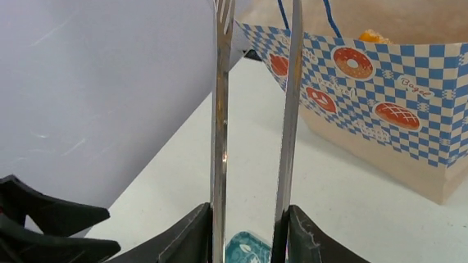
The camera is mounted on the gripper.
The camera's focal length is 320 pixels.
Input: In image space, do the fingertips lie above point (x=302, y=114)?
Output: no
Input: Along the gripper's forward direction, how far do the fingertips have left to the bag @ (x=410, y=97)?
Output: 18.8 centimetres
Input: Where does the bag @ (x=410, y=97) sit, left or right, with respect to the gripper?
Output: right
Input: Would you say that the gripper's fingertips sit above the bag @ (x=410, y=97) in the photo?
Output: no
